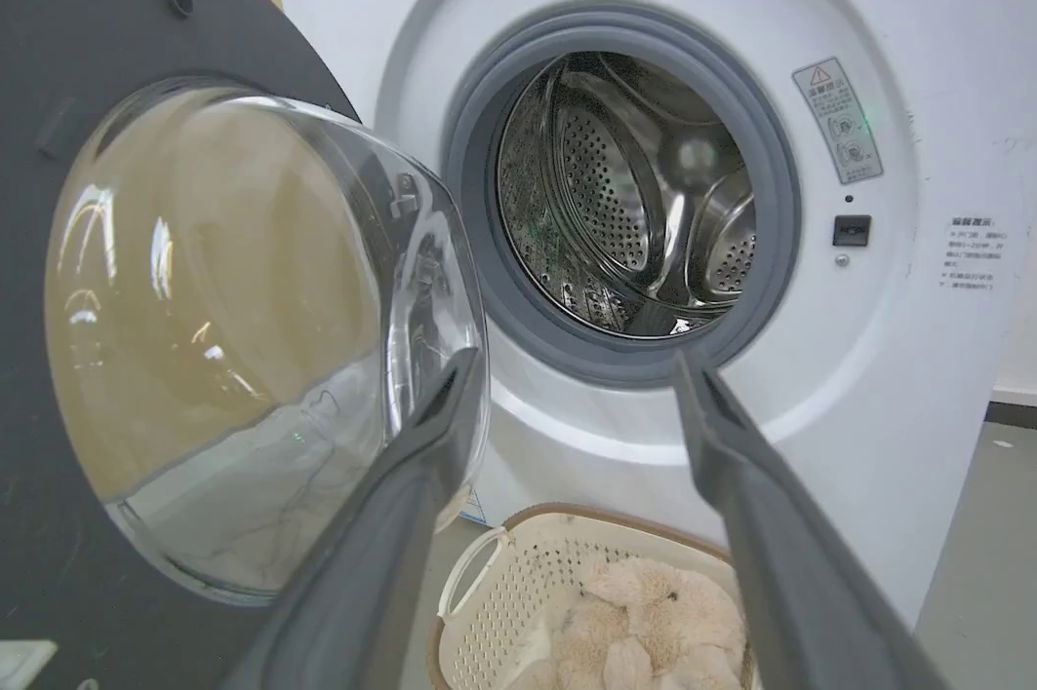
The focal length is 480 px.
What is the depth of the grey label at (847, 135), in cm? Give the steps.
Actual size ≈ 8.3 cm
Edges: (814, 64), (867, 178)
Size in the image = √((867 − 814)² + (178 − 64)²) = 126 px
Distance = focal length × actual size / size in the image = 480 × 8.3 / 126 = 31.6 cm
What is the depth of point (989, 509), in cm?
67.0
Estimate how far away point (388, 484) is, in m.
0.075
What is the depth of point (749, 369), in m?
0.426
